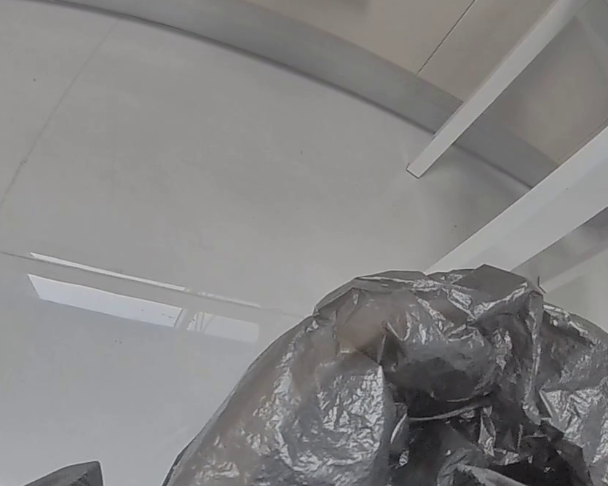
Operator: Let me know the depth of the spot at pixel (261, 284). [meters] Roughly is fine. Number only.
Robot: 0.39
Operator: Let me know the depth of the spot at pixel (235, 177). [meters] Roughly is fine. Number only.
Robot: 0.46
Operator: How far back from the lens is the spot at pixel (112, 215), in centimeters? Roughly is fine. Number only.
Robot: 36
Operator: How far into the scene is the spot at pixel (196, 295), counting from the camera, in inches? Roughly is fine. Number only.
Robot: 14
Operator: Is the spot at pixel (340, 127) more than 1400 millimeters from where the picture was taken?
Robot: no
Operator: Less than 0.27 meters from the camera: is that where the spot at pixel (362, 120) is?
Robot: no
